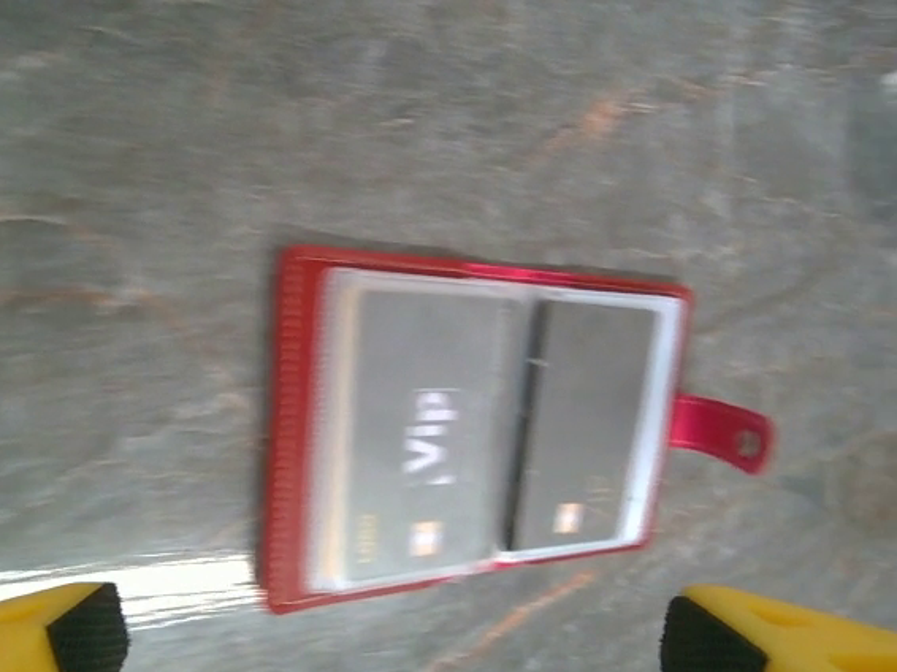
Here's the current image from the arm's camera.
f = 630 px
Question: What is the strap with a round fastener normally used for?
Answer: Keeping the holder closed

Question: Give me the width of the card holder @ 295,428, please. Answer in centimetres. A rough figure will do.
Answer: 10

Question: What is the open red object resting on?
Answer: It is resting on a grey, stone-like surface.

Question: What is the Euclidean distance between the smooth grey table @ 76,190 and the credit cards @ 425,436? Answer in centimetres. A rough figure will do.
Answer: 11

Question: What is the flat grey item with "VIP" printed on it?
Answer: A card

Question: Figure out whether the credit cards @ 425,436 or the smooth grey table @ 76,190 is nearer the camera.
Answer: smooth grey table

